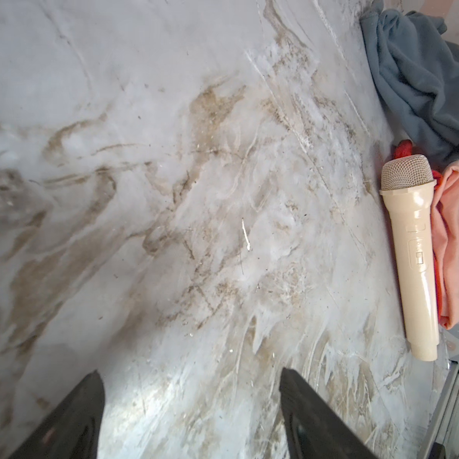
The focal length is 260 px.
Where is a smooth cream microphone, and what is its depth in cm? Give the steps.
Position in the image: (408, 184)
Endpoints: (406, 156), (411, 352)
Span in pixels = √((411 - 406)² + (352 - 156)²) = 196 px
True span ≈ 22.4 cm
Distance from the camera = focal length · true span / span in pixels = 260 · 22.4 / 196 = 29.7 cm
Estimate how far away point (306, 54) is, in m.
0.227
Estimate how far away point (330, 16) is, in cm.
26.4
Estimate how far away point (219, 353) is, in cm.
14.1
